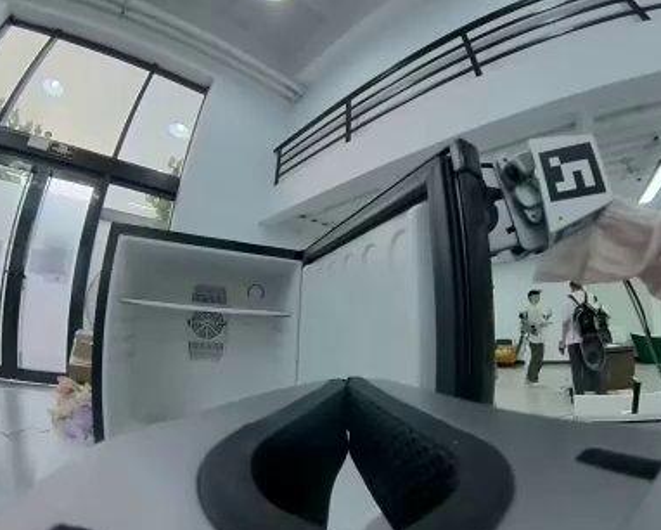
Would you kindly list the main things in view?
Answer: Fridge, gripper, black-and-white marker, railing, windows, flowers, people
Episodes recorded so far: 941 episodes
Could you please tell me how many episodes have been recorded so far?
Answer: So far, 941 episodes have been recorded.
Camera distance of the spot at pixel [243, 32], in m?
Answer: 3.60 m.
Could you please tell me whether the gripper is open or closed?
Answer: It looks closed.
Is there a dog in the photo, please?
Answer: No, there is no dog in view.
